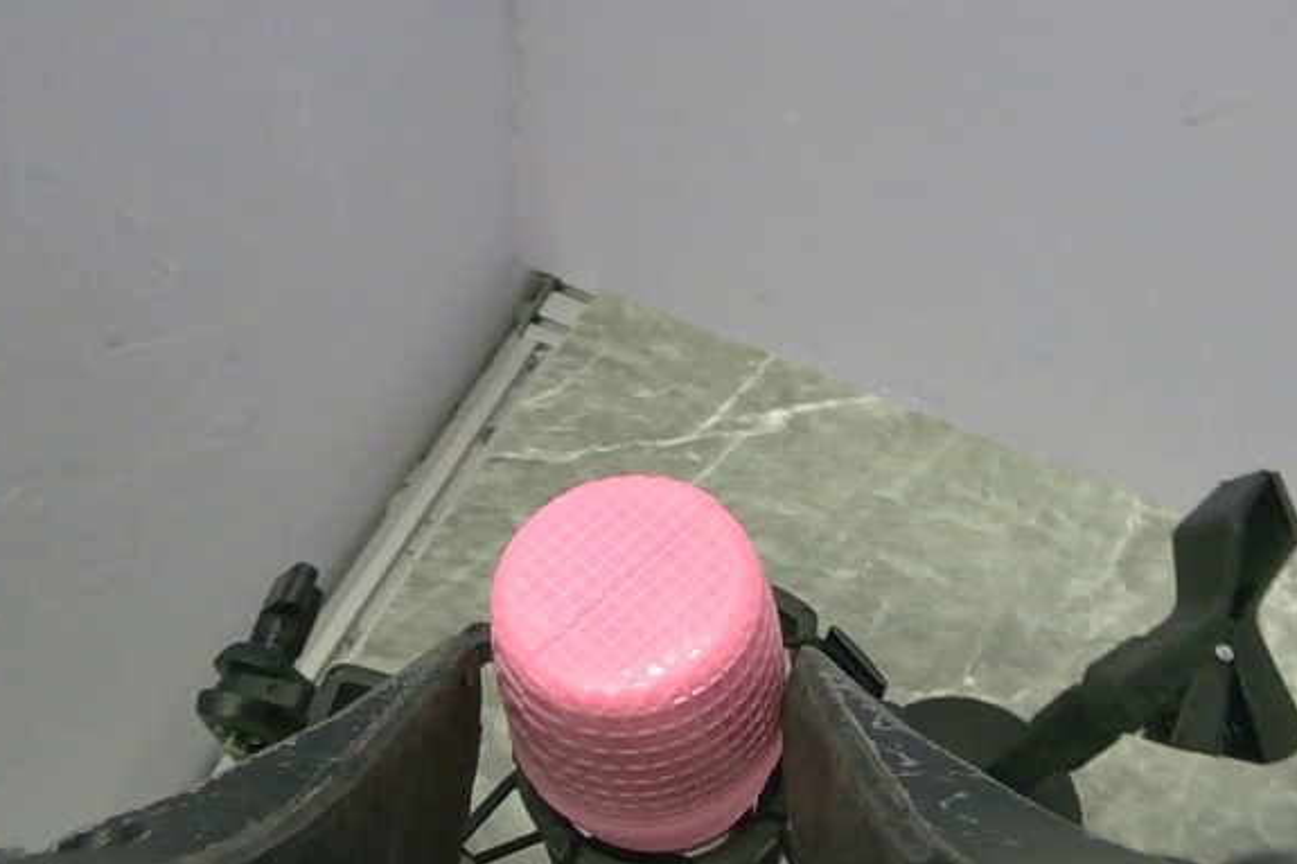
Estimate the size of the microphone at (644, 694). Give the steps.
Physical size ≈ 5.9 cm
Edge pixels: (613, 476), (667, 854)
Size in pixels = √((667 − 613)² + (854 − 476)²) = 382 px
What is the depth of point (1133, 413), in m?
0.514
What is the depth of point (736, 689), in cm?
13.1
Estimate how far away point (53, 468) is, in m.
0.310
